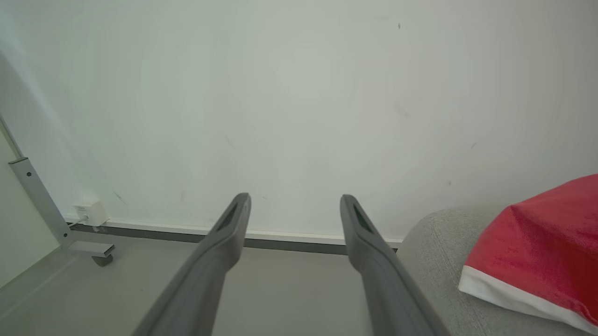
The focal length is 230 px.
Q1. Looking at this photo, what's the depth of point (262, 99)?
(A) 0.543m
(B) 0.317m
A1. A

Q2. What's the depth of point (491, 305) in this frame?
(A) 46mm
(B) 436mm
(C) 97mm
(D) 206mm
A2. D

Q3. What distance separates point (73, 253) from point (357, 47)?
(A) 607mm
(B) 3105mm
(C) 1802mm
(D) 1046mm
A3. D

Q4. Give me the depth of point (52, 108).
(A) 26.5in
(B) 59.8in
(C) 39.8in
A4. A

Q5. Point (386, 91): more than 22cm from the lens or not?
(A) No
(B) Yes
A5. B

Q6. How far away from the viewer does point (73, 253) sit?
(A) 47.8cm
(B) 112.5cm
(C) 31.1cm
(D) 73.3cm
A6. D

